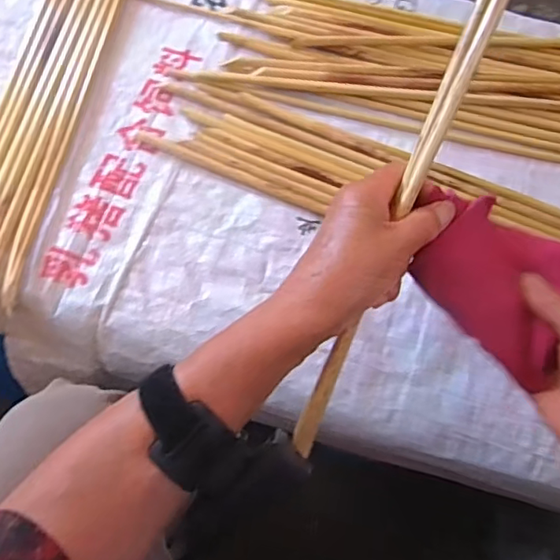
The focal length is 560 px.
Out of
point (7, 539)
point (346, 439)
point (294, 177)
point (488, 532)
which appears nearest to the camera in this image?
point (7, 539)

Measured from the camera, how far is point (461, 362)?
1.568ft

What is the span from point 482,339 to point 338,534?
1.569 ft

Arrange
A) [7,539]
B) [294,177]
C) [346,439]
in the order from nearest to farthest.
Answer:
[7,539], [346,439], [294,177]

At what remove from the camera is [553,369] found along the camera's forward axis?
344mm

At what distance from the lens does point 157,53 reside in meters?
0.56

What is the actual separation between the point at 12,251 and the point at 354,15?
0.41 meters

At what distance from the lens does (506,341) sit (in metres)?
0.35

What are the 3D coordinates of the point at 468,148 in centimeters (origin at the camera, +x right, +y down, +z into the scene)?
(18.3, -12.9, 52.7)

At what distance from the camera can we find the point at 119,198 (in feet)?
1.68

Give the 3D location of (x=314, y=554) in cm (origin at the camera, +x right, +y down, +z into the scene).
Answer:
(4.4, 32.7, 73.7)

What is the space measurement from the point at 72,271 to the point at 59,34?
25.1cm

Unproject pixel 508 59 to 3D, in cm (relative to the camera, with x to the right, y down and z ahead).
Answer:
(23.6, -22.8, 54.7)

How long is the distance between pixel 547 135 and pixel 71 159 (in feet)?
1.50

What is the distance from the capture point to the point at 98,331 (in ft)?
1.60

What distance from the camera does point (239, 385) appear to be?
30.0 cm

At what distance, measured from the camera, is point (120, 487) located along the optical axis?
287 millimetres

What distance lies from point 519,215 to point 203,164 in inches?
11.58

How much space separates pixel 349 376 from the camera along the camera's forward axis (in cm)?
47.3

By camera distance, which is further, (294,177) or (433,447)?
(294,177)

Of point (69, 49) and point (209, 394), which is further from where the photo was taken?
point (69, 49)

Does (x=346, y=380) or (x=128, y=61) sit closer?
(x=346, y=380)

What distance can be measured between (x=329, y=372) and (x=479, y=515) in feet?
1.50
